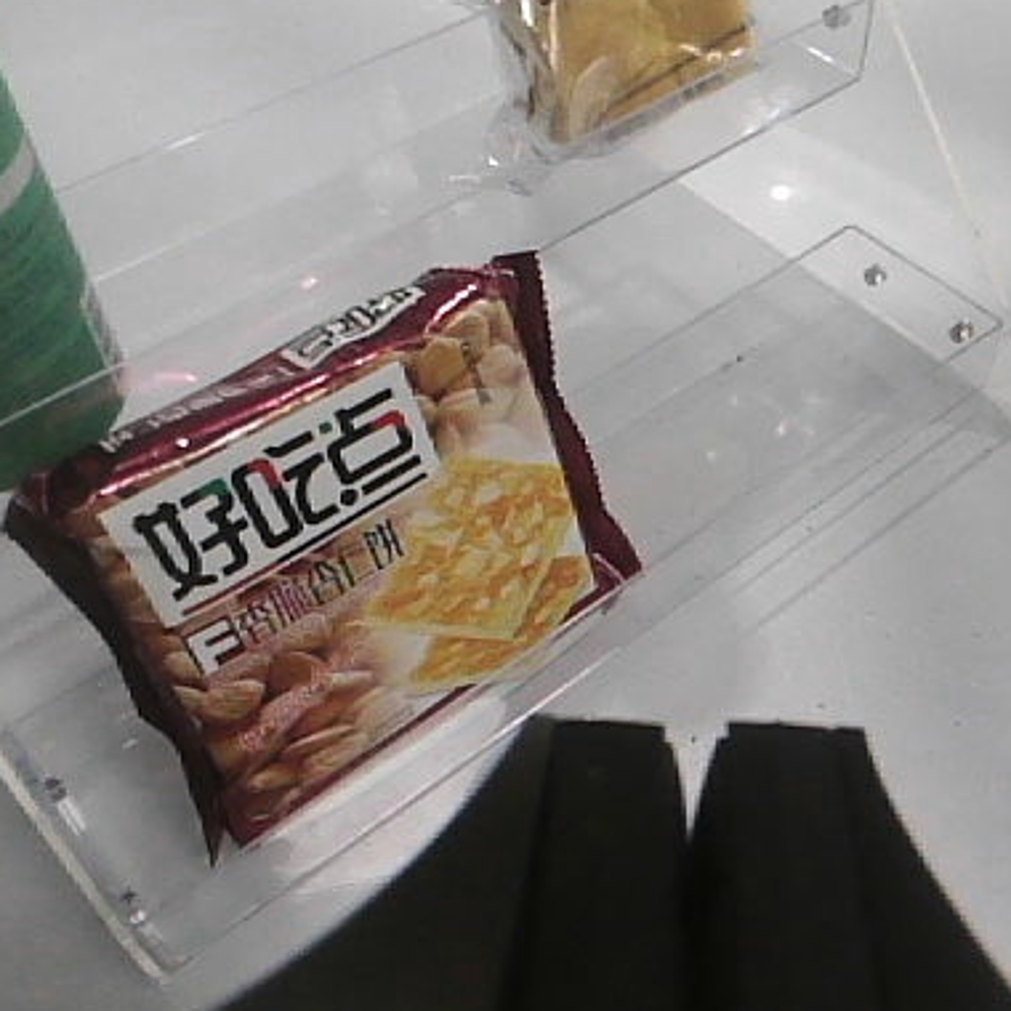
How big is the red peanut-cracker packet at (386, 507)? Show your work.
Real size ≈ 13.4 cm
Opposite edges: (122, 669), (560, 401)
Size in the image = √((560 − 122)² + (669 − 401)²) = 513 px
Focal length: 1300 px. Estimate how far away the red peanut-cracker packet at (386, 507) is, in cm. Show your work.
Depth = focal length × real size / size in the image = 1300 × 13.4 / 513 = 34.0 cm
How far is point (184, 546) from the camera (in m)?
0.31
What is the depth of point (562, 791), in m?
0.10
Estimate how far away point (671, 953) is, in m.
0.08
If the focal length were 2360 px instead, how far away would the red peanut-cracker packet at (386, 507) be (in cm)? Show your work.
Depth = focal length × real size / size in the image = 2360 × 13.4 / 513 = 61.6 cm
